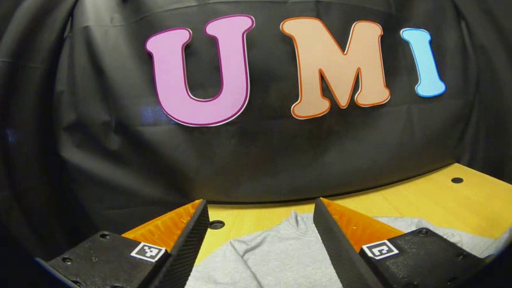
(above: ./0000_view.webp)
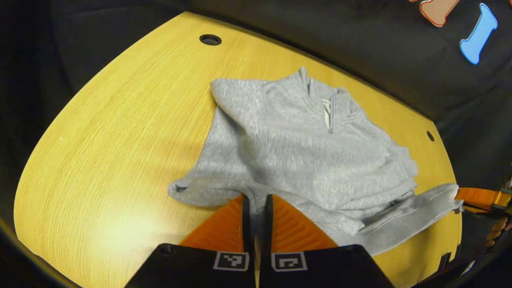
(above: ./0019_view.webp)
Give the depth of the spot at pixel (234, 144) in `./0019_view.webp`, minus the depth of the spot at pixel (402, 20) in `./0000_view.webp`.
-13.3 cm
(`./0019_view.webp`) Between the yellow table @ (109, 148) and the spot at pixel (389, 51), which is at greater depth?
the spot at pixel (389, 51)
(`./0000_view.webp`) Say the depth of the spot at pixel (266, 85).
about 48.4 cm
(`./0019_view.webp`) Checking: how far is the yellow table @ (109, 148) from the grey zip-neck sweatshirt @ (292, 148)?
about 24.2 cm
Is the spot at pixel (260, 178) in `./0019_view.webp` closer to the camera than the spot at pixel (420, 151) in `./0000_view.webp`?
yes
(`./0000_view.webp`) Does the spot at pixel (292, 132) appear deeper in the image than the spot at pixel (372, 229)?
yes
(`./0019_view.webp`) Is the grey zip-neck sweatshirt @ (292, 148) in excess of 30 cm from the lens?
no
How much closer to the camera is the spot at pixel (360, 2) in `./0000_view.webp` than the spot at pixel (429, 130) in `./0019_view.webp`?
17.6 cm
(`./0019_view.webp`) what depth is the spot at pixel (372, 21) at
about 33.2 cm
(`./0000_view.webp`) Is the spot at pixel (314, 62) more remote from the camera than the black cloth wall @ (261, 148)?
no
